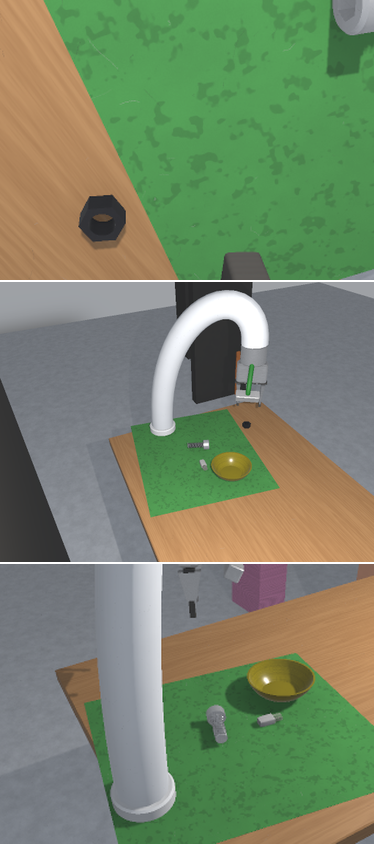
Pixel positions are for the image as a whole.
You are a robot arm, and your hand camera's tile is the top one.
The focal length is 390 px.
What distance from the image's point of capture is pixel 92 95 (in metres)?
0.214

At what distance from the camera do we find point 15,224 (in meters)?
0.245

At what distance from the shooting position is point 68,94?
21.1 centimetres

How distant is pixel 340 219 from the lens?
28.4 cm

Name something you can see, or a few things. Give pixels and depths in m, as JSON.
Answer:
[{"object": "nut", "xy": [101, 227], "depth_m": 0.250}]

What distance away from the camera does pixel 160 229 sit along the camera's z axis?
0.869 ft
